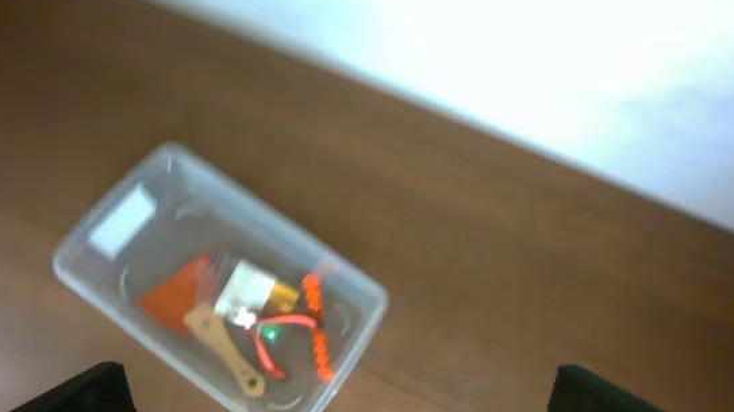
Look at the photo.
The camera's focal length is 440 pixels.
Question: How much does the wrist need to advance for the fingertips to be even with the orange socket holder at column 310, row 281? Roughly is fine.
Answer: Still 0.39 m.

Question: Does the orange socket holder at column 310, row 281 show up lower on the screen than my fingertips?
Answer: No.

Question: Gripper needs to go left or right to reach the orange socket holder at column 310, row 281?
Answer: Confirmed: left.

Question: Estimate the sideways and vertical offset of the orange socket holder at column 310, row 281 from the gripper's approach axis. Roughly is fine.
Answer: The gripper should go 0.03 m to the left and 0.22 m down.

